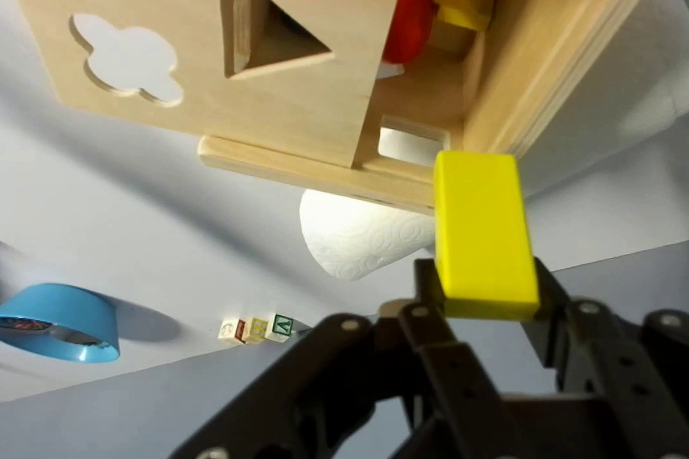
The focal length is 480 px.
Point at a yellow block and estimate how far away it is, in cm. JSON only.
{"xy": [484, 222], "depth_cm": 16.5}
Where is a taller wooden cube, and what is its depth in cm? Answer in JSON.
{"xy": [292, 92], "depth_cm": 19.9}
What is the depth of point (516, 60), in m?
0.21
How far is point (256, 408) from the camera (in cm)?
9.1
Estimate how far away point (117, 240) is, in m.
0.57
